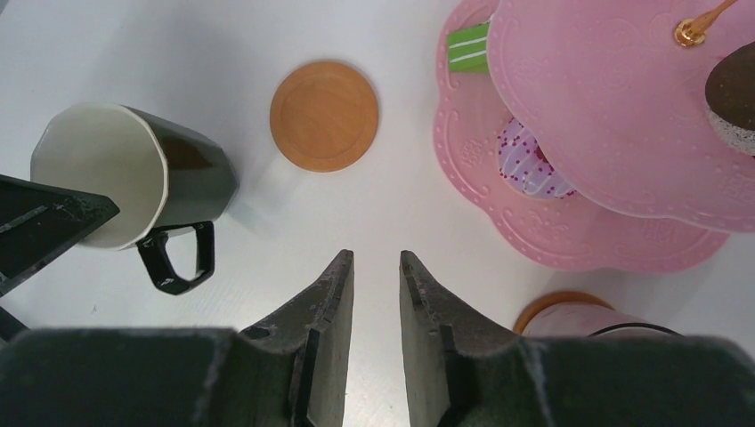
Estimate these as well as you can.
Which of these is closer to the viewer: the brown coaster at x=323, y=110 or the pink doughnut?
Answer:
pink doughnut
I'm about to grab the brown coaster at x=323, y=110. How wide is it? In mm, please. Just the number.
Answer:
89
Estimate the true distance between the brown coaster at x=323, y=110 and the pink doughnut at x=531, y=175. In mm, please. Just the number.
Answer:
167
